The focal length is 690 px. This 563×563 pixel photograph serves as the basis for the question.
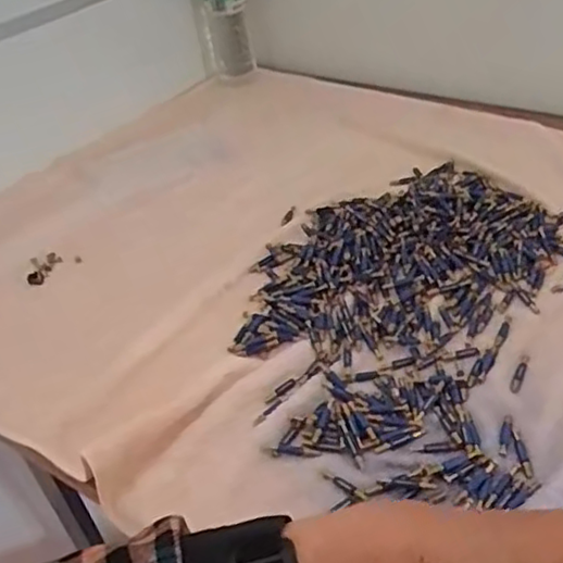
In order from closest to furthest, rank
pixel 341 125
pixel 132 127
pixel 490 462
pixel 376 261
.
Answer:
pixel 490 462, pixel 376 261, pixel 341 125, pixel 132 127

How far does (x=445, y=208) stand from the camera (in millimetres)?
682

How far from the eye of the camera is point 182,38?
3.377ft

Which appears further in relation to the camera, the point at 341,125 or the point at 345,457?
the point at 341,125

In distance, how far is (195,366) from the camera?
22.12 inches

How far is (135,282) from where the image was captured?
689 mm

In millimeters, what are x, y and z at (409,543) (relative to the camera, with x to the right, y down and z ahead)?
(60, 124, 314)

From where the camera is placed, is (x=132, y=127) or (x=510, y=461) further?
(x=132, y=127)

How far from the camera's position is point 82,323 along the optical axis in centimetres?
65.0

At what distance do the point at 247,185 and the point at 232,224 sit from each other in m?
0.084

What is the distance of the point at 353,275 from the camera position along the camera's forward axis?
2.069 feet

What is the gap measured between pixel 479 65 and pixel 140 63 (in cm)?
56.3

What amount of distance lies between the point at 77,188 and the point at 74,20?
21.5cm

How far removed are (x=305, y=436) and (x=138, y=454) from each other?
0.388ft

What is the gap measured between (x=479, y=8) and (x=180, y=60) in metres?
0.474

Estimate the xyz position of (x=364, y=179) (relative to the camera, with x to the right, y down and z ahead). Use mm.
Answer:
(95, -114, 775)

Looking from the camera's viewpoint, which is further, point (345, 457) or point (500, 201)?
point (500, 201)

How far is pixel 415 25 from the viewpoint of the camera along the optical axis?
109.3 centimetres

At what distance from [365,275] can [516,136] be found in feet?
1.008

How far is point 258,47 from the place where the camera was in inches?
42.79

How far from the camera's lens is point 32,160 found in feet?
3.023

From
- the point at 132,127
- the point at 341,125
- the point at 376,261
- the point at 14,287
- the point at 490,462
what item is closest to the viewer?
the point at 490,462

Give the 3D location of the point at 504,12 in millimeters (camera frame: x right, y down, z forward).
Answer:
(358, -429, 1096)
